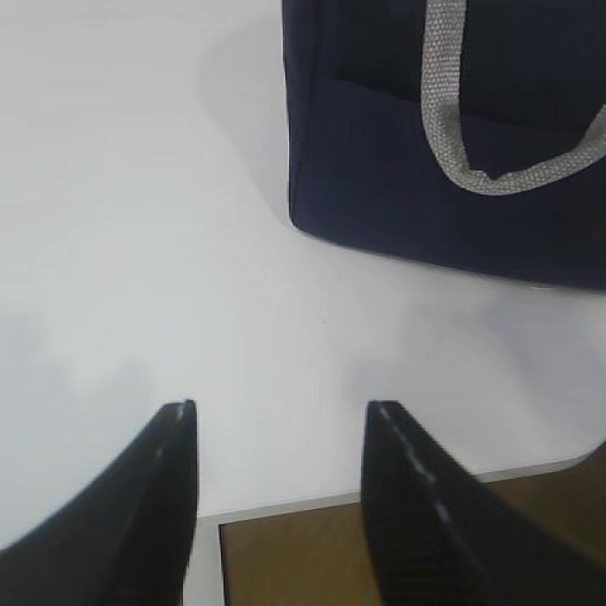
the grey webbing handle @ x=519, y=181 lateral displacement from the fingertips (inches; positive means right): 3.4
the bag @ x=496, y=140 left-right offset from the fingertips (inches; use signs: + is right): 3.1
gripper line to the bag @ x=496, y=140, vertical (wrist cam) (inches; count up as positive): 1.7
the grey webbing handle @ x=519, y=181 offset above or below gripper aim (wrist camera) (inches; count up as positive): 1.1
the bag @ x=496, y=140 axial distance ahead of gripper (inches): 5.1
